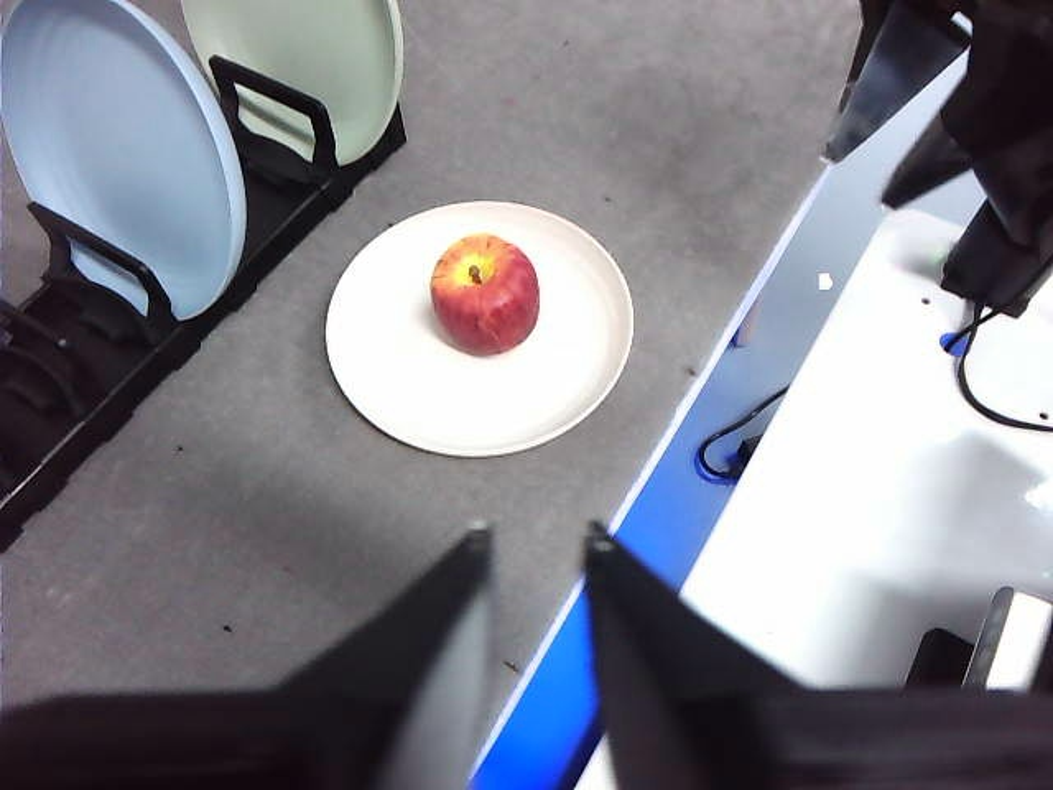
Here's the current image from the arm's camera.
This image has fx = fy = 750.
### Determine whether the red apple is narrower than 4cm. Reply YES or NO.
NO

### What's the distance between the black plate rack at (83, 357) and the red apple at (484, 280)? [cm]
Approximately 24.7cm.

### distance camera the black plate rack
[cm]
About 45.5cm.

